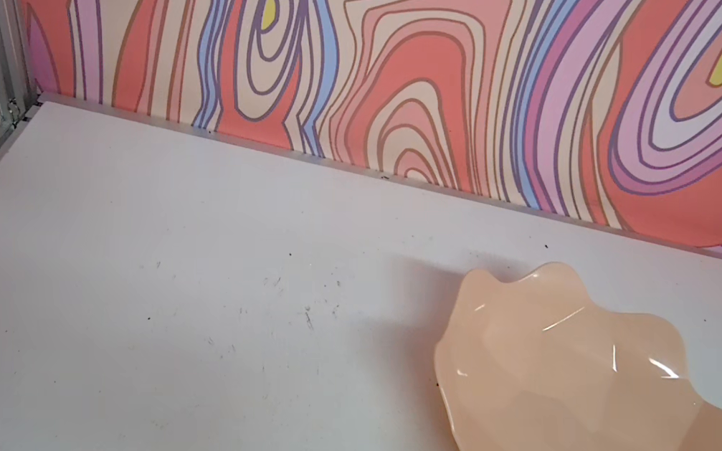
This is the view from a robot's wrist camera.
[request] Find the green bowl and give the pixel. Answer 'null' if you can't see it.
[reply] null
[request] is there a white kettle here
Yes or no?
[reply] no
[request] The bowl at (570,404) or the surface at (110,350), which one's closer? Answer 'null' if you can't see it.
[reply] the surface at (110,350)
